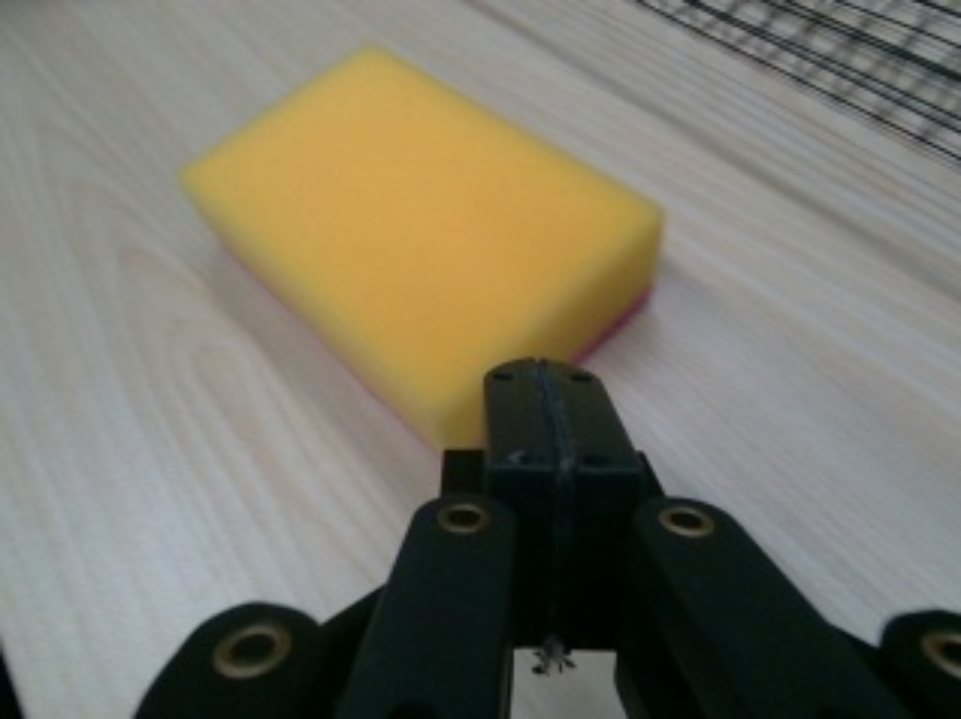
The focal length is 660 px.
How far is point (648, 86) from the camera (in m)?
0.206
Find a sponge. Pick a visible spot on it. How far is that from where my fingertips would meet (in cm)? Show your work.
Where the fingertips would meet: at (522, 400), depth ≈ 11.2 cm
Sponge: at (421, 228), depth ≈ 14.8 cm
Ahead = object depth - fingertip depth = 14.8 - 11.2 = 3.6 cm
Right of the fingertips ≈ -2.0 cm
Down from the fingertips ≈ -3.7 cm
Total distance = sqrt(ahead^2 + right^2 + down^2) = sqrt(3.6^2 + (-2.0)^2 + (-3.7)^2) = 5.5 cm
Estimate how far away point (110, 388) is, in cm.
17.7
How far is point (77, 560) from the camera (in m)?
0.153
